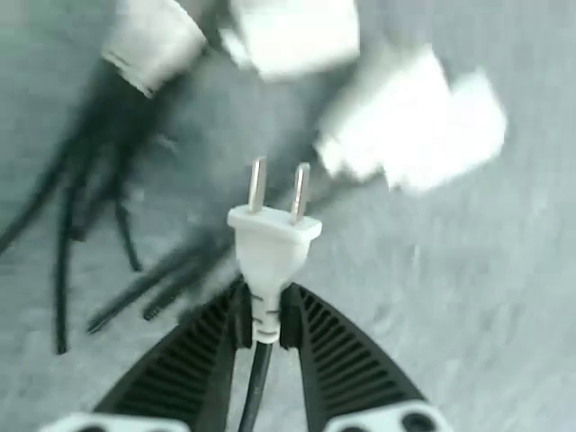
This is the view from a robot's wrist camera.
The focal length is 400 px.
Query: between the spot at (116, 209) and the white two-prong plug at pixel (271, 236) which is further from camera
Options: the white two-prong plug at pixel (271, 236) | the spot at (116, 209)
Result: the spot at (116, 209)
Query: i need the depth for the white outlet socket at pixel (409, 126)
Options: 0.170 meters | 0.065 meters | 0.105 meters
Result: 0.170 meters
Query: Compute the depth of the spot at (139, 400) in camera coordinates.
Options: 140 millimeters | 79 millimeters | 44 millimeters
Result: 79 millimeters
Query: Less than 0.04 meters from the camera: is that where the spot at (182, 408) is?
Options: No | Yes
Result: No
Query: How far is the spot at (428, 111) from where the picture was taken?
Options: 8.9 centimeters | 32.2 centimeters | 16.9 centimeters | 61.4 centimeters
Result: 16.9 centimeters
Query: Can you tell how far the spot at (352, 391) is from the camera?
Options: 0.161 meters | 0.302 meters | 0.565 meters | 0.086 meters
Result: 0.086 meters
